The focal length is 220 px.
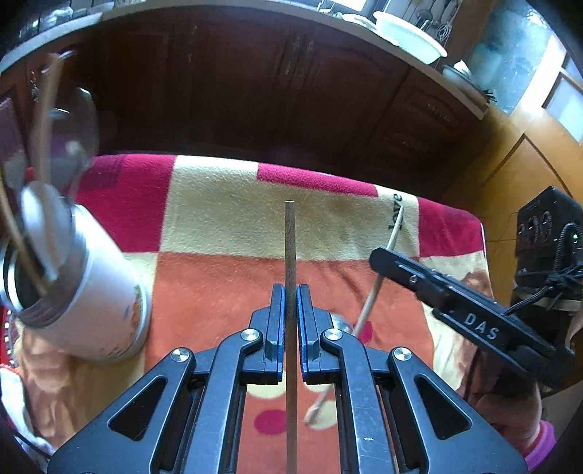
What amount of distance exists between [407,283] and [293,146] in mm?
909

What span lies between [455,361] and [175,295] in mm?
376

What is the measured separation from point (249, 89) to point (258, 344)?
0.862 meters

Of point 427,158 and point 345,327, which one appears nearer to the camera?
point 345,327

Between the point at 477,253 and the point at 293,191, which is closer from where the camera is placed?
the point at 293,191

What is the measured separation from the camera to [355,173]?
1.052 meters

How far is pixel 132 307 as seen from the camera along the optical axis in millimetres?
133

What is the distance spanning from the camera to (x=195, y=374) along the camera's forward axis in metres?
0.062

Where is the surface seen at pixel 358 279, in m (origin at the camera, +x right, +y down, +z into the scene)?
(0.084, 0.049, 0.258)

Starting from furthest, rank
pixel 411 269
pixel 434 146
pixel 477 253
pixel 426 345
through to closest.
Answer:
pixel 434 146 → pixel 477 253 → pixel 426 345 → pixel 411 269

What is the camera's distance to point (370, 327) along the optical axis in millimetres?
231

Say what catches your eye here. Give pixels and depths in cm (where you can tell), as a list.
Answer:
- dark wooden cabinets [255, 91]: 70.2 cm
- dark brown chopstick [290, 248]
- white cylindrical holder [98, 292]: 9.2 cm

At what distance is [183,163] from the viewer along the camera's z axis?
21.5cm

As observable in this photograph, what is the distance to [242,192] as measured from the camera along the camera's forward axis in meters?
0.233

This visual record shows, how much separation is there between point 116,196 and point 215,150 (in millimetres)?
828

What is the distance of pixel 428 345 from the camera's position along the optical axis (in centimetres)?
23.3

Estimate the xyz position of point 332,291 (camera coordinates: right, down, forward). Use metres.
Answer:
(0.049, 0.059, 0.243)

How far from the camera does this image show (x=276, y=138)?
0.888m
